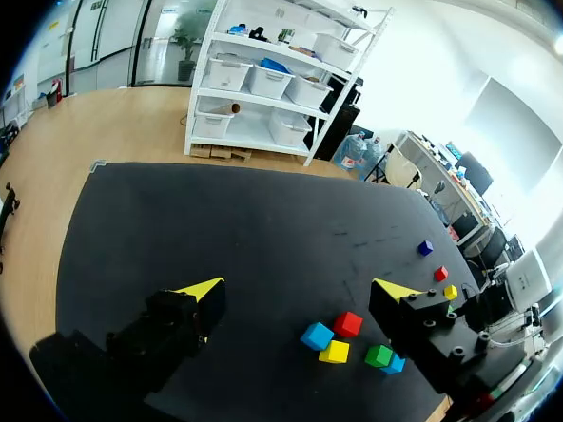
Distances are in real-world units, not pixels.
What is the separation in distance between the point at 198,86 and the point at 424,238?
147.8cm

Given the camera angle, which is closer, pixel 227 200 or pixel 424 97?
pixel 227 200

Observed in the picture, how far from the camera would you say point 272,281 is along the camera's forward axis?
29.1 cm

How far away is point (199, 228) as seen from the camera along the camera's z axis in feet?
0.995

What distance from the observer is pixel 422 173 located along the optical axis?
100.72 inches

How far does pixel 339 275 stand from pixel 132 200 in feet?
1.296

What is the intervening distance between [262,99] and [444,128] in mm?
2946

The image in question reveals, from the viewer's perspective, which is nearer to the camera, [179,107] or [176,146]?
[176,146]

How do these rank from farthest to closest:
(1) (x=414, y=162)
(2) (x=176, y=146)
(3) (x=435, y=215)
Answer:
(1) (x=414, y=162) → (2) (x=176, y=146) → (3) (x=435, y=215)

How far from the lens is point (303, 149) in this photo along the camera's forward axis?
1.766 meters

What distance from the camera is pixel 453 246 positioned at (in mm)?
591

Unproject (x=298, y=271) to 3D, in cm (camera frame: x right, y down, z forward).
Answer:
(2.6, 9.9, 31.6)

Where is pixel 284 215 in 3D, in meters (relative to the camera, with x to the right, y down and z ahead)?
(0.006, 0.008, 0.389)

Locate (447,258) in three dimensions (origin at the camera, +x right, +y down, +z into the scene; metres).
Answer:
(0.587, 0.173, 0.518)

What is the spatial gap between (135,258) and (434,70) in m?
3.103

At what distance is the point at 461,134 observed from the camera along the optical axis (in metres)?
2.074

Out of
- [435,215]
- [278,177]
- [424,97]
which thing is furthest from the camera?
[424,97]

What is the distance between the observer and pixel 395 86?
173.9 centimetres

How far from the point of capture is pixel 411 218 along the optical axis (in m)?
0.580

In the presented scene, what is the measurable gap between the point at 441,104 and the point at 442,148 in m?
0.695

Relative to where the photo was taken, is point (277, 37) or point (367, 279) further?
point (277, 37)

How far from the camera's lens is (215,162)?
4.941 feet

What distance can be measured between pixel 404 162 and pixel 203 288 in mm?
1732
